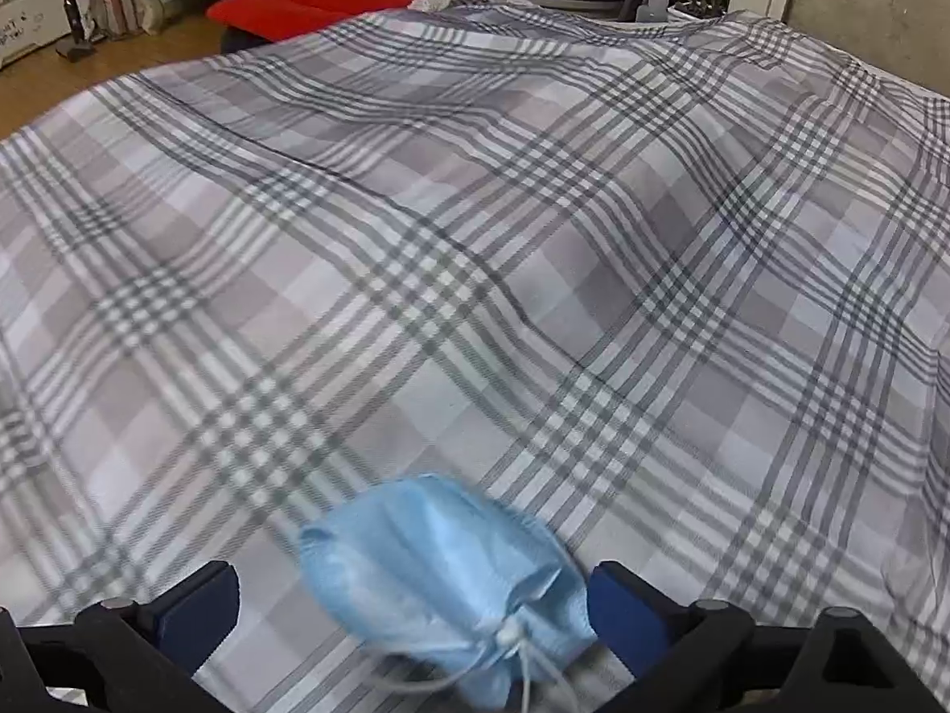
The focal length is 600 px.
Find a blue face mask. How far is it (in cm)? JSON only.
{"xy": [425, 567], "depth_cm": 15.6}
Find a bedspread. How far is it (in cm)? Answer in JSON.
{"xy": [711, 295], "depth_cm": 27.2}
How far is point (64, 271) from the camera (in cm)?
26.5
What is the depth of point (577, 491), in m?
0.222
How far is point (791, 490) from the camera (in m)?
0.210
